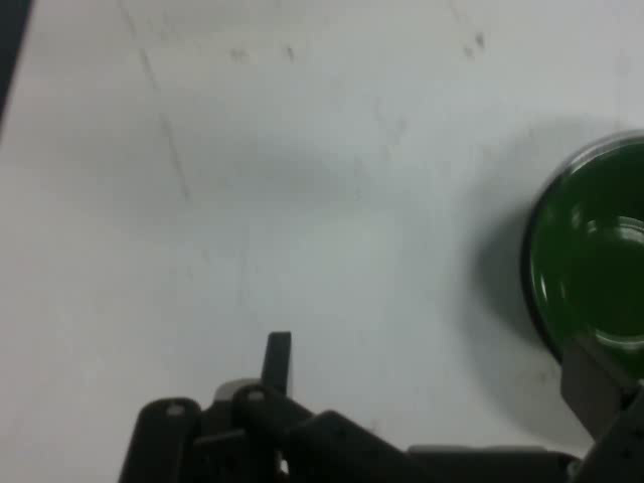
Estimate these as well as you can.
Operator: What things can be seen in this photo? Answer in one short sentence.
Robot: A green bowl, a scuffed white surface and parts of a black gripper are in view.
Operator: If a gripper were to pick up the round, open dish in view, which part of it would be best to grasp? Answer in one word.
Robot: Rim
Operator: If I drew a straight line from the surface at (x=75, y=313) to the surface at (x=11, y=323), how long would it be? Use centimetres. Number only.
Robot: 4
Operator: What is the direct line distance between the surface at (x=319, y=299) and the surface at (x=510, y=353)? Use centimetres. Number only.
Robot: 12
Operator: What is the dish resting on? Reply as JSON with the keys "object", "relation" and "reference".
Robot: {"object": "green bowl", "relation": "on", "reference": "white surface"}
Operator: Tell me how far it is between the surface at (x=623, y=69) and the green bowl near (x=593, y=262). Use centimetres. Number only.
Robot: 13
